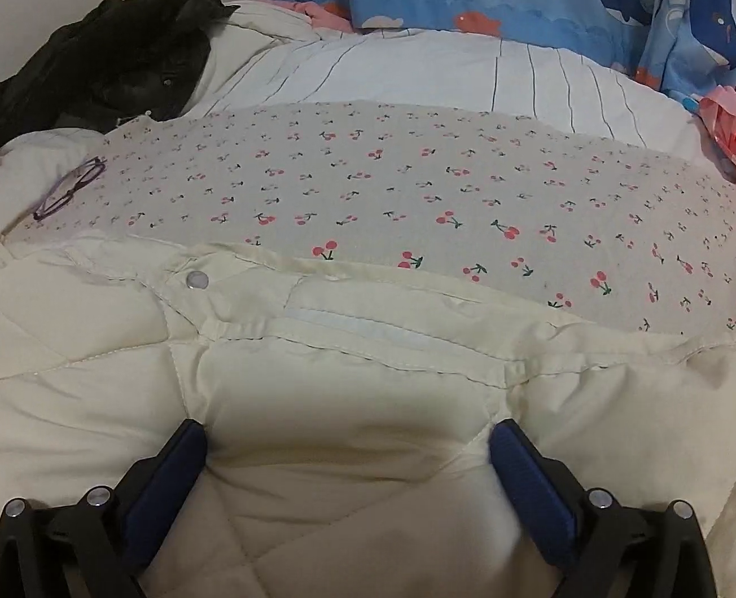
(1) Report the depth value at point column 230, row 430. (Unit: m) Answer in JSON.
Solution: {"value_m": 0.106}
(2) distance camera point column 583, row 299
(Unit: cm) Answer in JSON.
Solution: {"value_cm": 16.6}
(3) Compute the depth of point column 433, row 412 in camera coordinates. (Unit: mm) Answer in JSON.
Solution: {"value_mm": 110}
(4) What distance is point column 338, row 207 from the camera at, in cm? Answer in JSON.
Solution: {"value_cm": 22.9}
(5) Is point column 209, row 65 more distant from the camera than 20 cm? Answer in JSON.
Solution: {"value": true}
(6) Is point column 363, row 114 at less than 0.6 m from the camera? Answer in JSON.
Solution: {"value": true}
